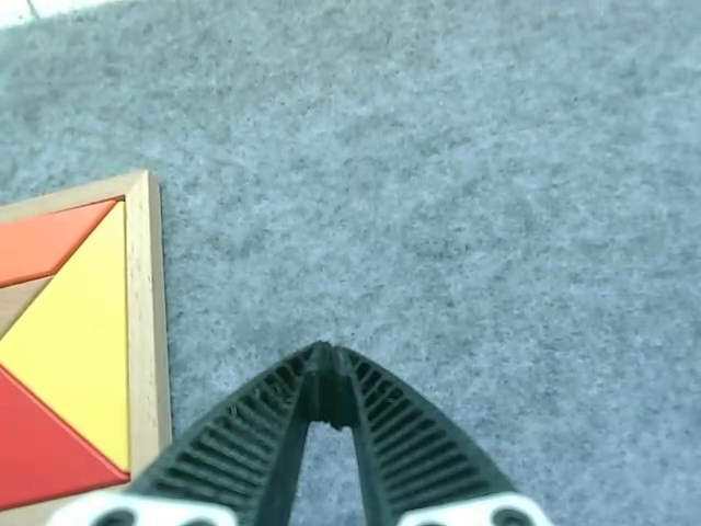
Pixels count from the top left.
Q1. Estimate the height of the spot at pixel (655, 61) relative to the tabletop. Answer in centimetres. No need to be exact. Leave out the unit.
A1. 0

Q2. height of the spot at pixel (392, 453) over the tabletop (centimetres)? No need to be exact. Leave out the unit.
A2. 6

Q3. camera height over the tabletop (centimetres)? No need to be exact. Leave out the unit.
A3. 15

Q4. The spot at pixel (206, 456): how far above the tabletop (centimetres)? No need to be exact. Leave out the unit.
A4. 7

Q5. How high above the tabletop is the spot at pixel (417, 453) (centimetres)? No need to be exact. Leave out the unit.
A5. 6

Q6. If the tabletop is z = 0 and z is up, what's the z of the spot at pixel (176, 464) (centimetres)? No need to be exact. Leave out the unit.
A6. 7

